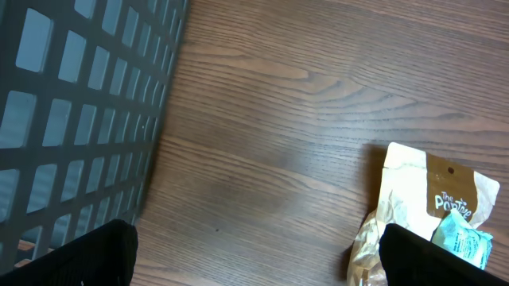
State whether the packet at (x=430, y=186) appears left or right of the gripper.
right
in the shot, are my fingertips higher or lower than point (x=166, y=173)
lower
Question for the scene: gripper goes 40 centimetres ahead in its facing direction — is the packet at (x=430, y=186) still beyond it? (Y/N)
N
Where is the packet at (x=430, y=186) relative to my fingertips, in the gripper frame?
right: 17.6 centimetres; down: 7.9 centimetres; forward: 14.1 centimetres
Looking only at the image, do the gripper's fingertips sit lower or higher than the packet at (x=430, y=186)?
lower
